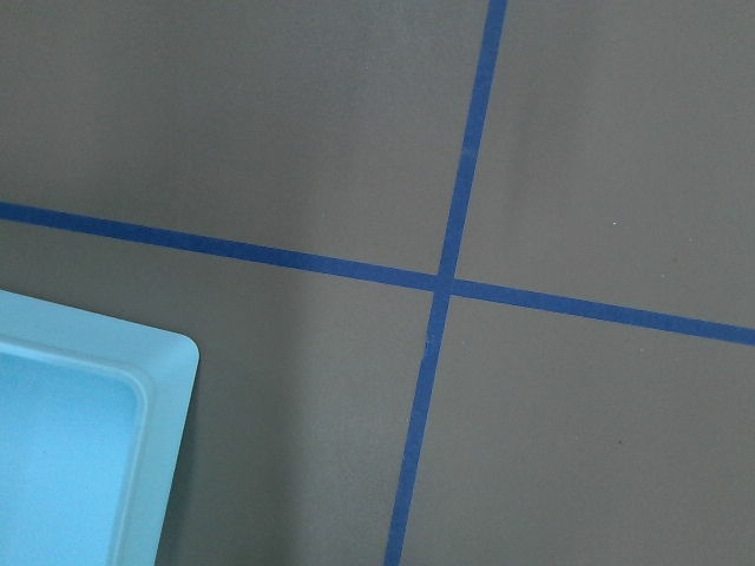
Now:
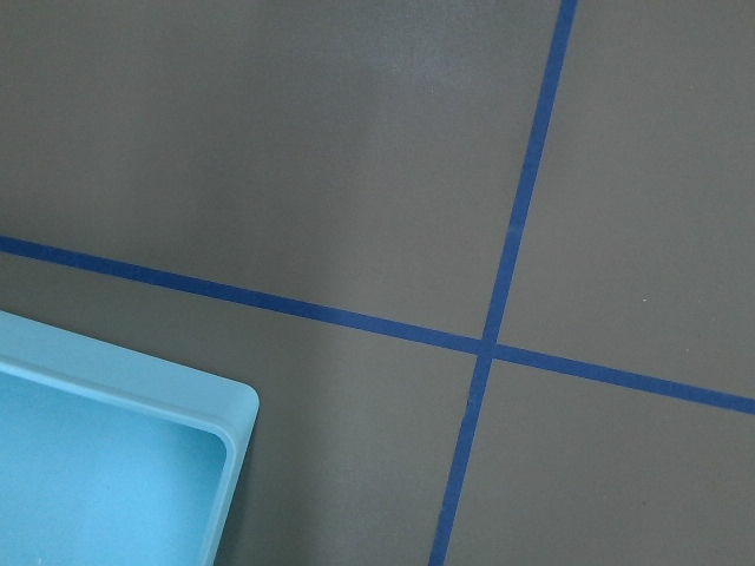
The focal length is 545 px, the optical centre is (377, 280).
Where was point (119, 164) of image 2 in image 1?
[28, 99]
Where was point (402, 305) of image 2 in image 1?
[349, 242]
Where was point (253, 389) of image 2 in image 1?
[190, 340]
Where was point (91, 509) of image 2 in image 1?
[29, 475]
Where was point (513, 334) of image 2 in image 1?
[472, 267]
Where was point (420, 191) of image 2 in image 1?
[362, 113]
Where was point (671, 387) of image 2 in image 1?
[647, 317]
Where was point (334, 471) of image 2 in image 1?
[286, 423]
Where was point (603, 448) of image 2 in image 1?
[574, 386]
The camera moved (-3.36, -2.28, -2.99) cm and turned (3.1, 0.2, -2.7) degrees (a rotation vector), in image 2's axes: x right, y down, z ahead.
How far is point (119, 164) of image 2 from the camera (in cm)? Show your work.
In image 1: (28, 99)
Lens distortion: small
Without the rotation = (28, 99) rotated by (-3.1, -0.2, 2.7) degrees = (39, 115)
Parallax in x = 39 - 119 = -80 px
Pixels from centre = 39 - 377 = -338 px
Depth = (focal length * move right - pixels from centre * move ahead) / parallax = (545 * (-3.36) - (-338) * (-2.99)) / (-80) = (-1831.2 - 1010.62) / (-80) = -2841.82 / (-80) = 35.5 cm
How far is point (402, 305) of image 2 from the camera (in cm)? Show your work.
In image 1: (349, 242)
Lens distortion: small
Without the rotation = (349, 242) rotated by (-3.1, -0.2, 2.7) degrees = (348, 270)
Parallax in x = 348 - 402 = -54 px
Pixels from centre = 348 - 377 = -29 px
Depth = (focal length * move right - pixels from centre * move ahead) / parallax = (545 * (-3.36) - (-29) * (-2.99)) / (-54) = (-1831.2 - 86.71) / (-54) = -1917.91 / (-54) = 35.5 cm
